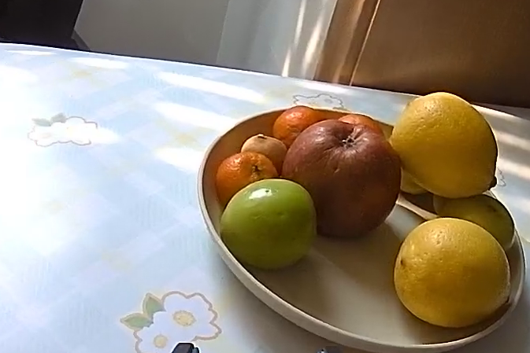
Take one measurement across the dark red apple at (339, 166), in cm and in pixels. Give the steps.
Physical size ≈ 6.6 cm
Edge pixels: (312, 125), (378, 225)
Size in pixels = √((378 − 312)² + (225 − 125)²) = 120 px
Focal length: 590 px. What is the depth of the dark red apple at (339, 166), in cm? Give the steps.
Distance = focal length × physical size / size in pixels = 590 × 6.6 / 120 = 32.5 cm
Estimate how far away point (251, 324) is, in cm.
28.7
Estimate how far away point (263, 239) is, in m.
0.29
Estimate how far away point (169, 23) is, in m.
1.10
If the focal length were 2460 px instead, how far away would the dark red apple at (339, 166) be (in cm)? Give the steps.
Distance = focal length × physical size / size in pixels = 2460 × 6.6 / 120 = 135.3 cm
